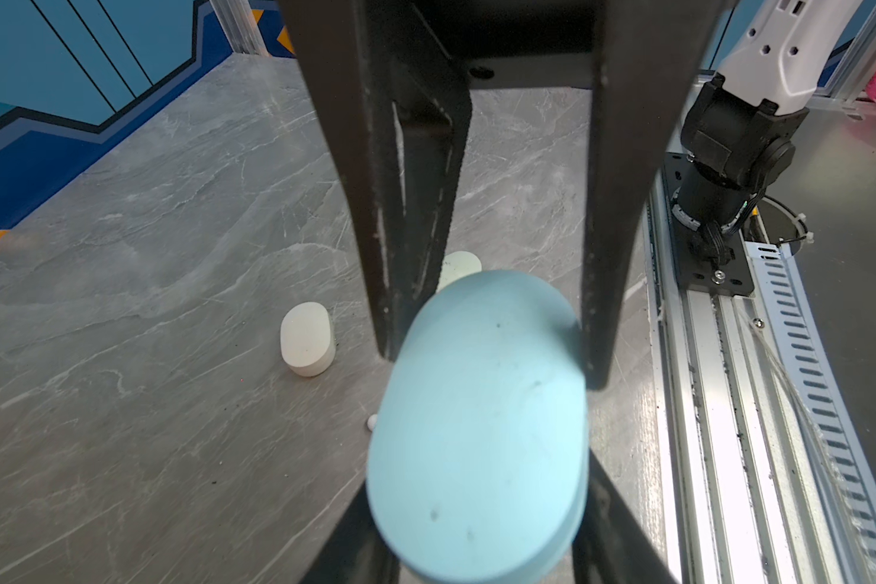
<question>How wide must the gripper open to fit around the white case at (306, 338), in millimetres? No need to be exact.</question>
<answer>43mm</answer>
<question>real length of the white case at (306, 338), in millimetres? No need to be exact.</question>
<answer>61mm</answer>
